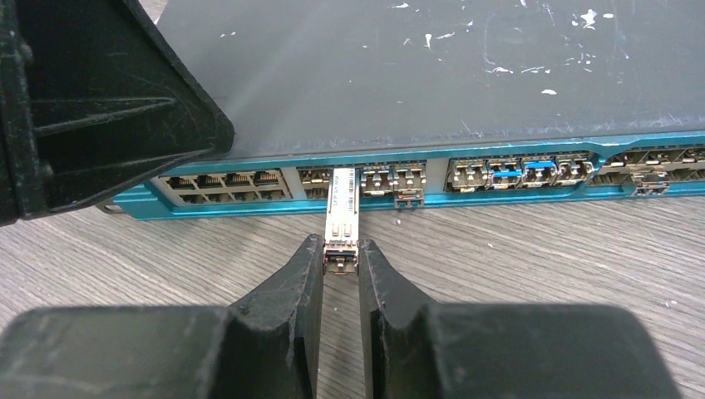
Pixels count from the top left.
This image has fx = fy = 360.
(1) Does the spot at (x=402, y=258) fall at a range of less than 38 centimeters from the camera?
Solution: yes
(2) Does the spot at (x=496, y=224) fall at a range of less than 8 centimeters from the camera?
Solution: no
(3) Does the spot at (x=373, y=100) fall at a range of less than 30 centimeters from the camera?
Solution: yes
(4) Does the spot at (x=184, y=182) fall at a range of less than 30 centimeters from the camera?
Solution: yes
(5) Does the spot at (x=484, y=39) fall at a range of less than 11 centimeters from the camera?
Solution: no
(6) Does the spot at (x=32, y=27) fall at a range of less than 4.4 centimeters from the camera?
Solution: no
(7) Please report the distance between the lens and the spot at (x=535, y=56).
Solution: about 17.0 centimeters
